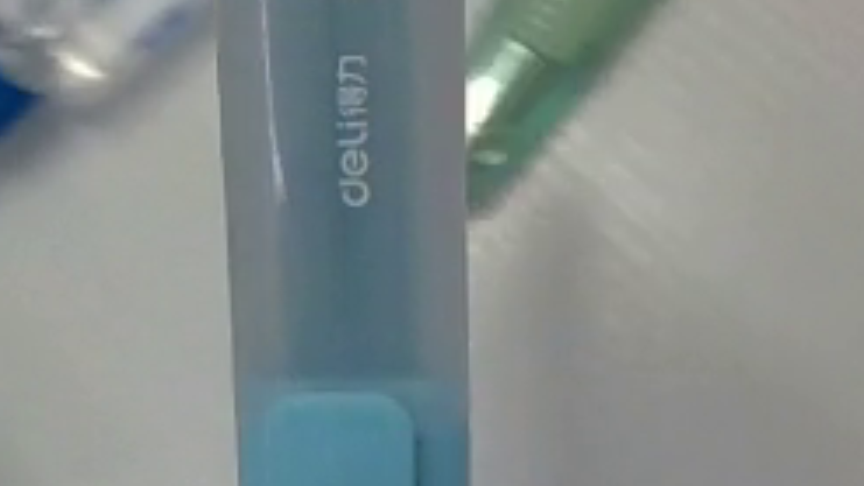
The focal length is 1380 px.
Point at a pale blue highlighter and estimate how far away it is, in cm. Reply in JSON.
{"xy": [348, 222], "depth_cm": 12.7}
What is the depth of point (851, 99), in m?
0.278
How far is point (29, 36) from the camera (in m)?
0.286
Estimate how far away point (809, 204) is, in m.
0.280
